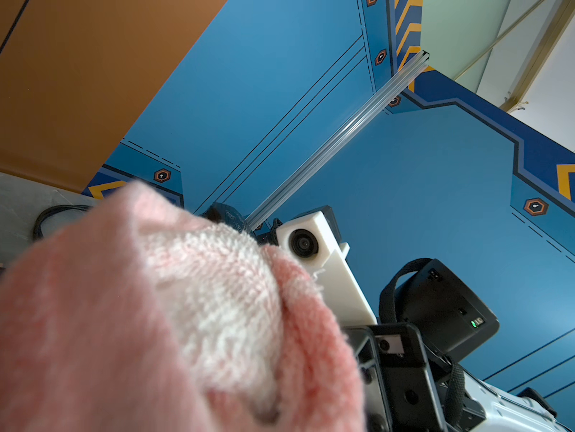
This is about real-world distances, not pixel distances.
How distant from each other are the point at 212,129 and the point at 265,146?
0.194 meters

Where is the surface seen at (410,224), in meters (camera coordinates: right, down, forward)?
(0.383, 0.024, 0.795)

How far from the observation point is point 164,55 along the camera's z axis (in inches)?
17.13

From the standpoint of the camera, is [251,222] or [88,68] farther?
[251,222]

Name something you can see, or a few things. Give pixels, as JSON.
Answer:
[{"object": "towel", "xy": [153, 317]}]

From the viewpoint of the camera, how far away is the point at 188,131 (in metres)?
0.581

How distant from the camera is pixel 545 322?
0.631 m

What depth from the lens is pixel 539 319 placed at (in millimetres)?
636

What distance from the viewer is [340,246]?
0.581 feet

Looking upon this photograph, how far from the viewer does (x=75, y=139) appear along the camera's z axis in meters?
0.451

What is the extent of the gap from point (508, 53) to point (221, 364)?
6.504ft

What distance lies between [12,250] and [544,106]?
2.360m

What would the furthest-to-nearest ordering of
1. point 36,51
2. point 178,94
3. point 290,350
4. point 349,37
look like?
point 349,37 → point 178,94 → point 36,51 → point 290,350

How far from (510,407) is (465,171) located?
25.05 inches

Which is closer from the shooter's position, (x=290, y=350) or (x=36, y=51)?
(x=290, y=350)

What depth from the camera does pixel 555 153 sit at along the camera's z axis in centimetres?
68.9

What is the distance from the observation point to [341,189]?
0.912m

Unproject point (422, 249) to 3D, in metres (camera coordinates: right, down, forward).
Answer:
(0.404, 0.095, 0.768)
